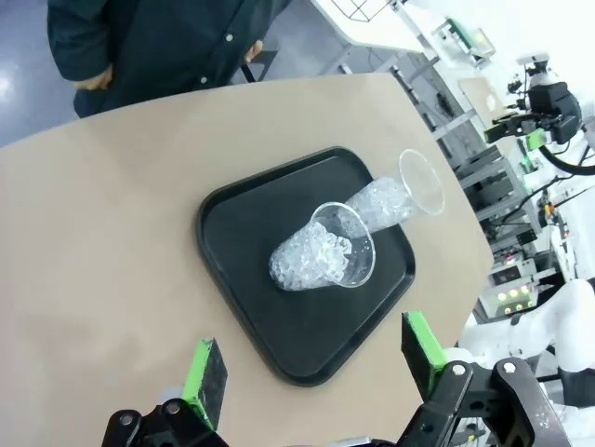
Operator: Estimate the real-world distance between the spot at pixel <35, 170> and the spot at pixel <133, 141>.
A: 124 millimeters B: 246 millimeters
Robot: A
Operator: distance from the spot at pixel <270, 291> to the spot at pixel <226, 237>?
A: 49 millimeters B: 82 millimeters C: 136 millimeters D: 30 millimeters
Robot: B
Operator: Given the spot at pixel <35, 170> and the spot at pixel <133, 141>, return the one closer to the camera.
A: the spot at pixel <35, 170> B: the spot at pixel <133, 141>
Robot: A
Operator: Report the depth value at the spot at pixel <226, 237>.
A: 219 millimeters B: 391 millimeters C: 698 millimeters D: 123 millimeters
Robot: B
